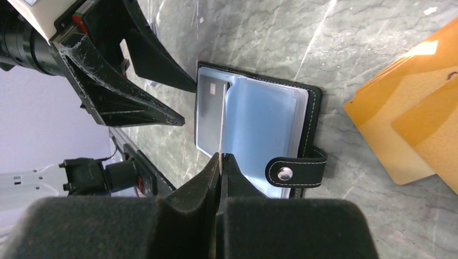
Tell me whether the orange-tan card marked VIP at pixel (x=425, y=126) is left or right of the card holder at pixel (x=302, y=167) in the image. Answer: right
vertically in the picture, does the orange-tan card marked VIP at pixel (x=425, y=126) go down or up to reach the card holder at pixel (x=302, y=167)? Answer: down
